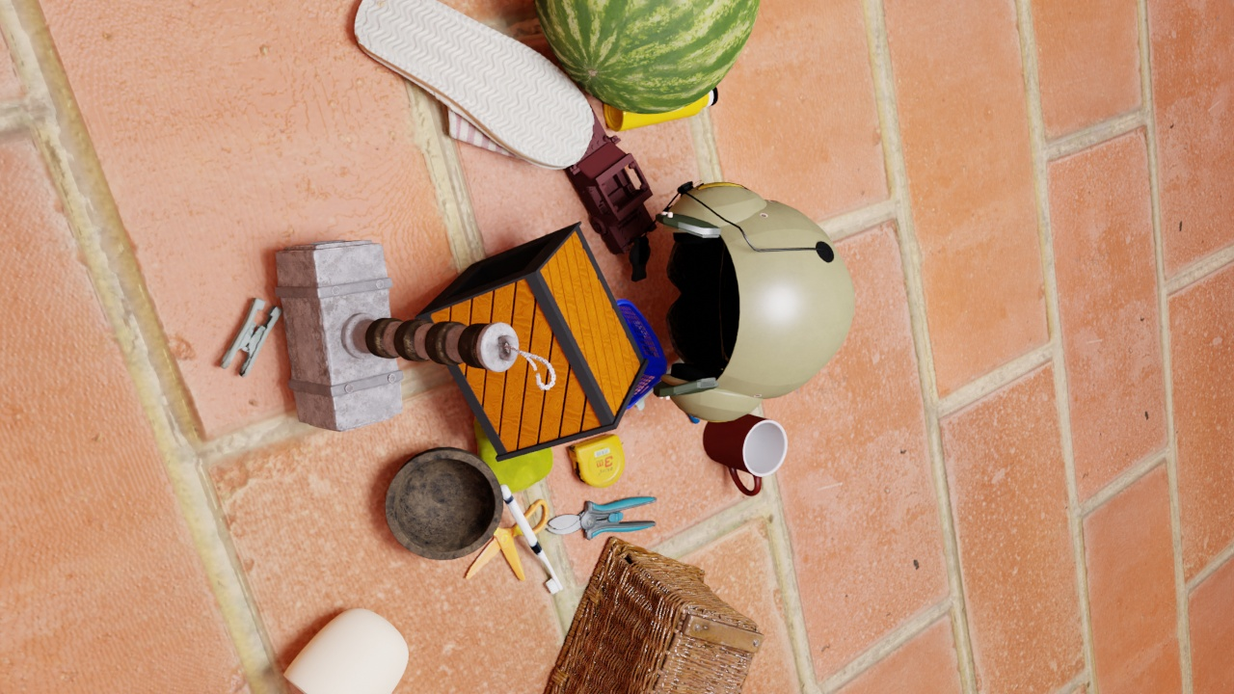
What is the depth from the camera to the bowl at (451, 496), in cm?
94.5
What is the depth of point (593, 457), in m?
1.046
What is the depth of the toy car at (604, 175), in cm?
100.4
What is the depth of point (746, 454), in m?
1.107
